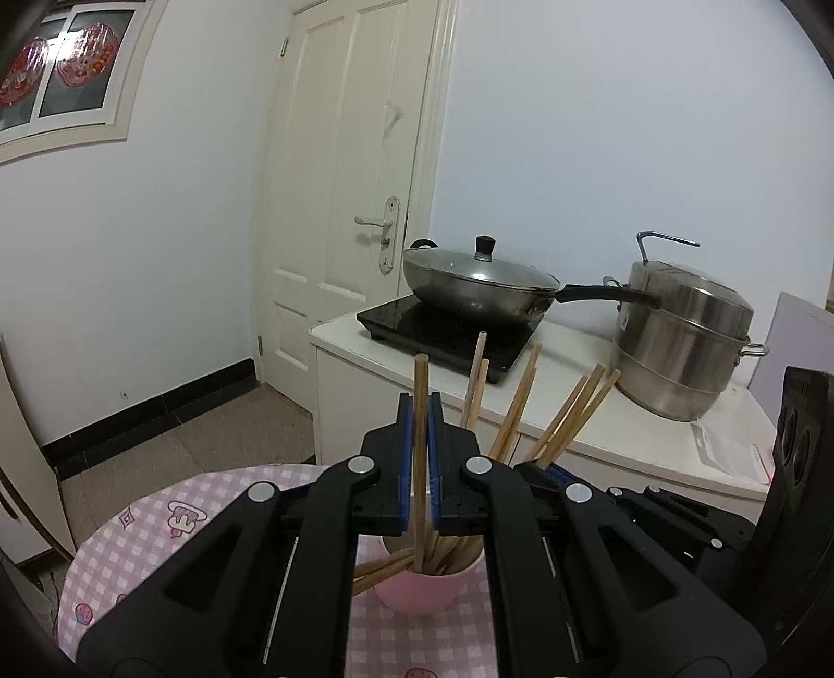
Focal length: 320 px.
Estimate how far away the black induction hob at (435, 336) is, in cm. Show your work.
Real span: about 26.7 cm
Opposite edges: (361, 323), (521, 351)
Span in pixels = sqrt((521 - 361)^2 + (351 - 323)^2) = 162 px
Distance = focal length * real span / span in pixels = 320 * 26.7 / 162 = 52.7 cm
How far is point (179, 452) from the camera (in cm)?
98.8
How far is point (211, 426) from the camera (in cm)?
119.1
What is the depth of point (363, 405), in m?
0.524
